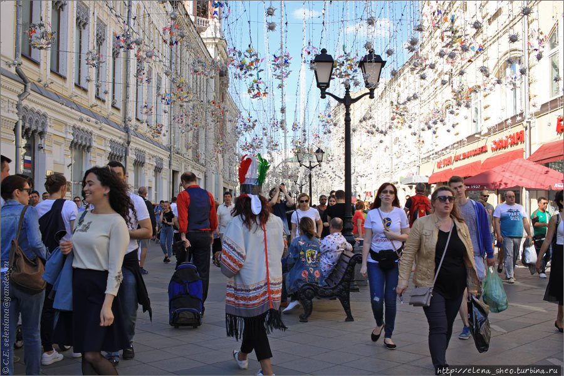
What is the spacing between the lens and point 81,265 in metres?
3.89

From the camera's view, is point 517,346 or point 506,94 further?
point 506,94

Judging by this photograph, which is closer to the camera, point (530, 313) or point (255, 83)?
point (530, 313)

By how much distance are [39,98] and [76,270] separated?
1201 cm

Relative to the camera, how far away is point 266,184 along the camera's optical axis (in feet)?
176

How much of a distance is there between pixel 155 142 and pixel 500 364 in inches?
1007

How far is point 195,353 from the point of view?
227 inches

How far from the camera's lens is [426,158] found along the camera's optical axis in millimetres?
37938

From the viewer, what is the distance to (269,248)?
4809mm

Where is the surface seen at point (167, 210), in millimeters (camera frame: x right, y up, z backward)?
(-3973, -795, -18984)

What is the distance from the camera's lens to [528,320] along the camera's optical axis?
741 cm

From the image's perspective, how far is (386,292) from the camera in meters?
6.20

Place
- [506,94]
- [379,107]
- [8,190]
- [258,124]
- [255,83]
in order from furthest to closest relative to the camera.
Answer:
[379,107]
[506,94]
[258,124]
[255,83]
[8,190]

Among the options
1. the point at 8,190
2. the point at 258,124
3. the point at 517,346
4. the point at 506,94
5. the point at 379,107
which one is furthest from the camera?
the point at 379,107

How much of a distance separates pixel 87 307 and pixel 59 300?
240 millimetres

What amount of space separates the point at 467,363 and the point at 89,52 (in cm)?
1048

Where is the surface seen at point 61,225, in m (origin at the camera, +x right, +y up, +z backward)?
(-2.37, -0.41, -5.87)

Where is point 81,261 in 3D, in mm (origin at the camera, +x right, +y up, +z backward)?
(-1434, -521, -3902)

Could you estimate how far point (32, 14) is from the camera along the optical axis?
1388cm

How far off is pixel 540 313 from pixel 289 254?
3736 mm

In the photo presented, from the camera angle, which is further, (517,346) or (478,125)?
(478,125)

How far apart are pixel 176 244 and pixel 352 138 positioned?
84.9 feet

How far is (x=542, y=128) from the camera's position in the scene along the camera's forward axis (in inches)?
802
